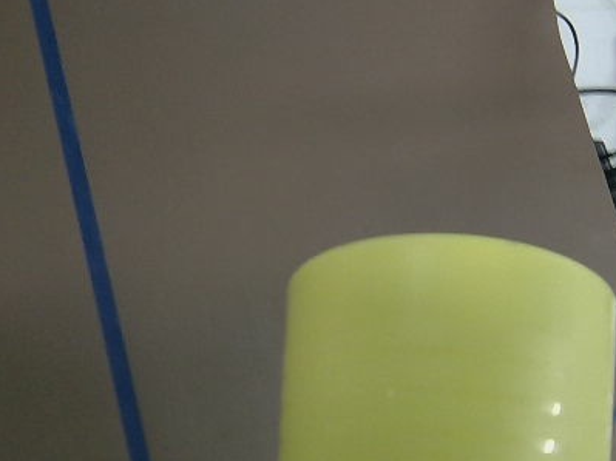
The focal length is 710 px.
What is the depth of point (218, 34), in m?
0.461
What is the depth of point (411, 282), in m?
0.122
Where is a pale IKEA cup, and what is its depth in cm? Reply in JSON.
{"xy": [446, 427], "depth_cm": 11.6}
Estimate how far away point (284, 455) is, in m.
0.136
